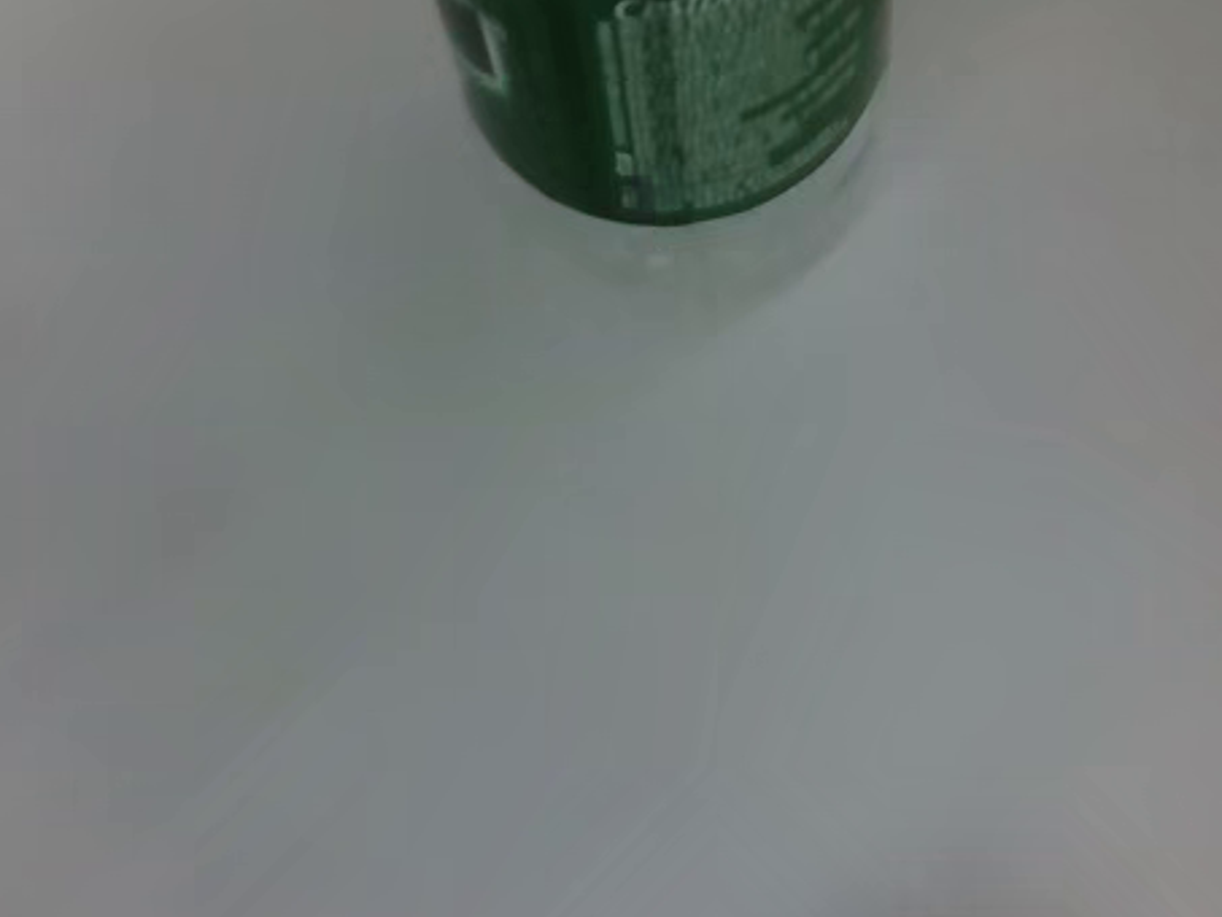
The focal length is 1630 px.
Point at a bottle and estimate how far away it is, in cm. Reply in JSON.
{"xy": [667, 63], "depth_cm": 18.2}
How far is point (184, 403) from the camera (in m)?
0.252
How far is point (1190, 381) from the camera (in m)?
0.232
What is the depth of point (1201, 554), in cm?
22.4
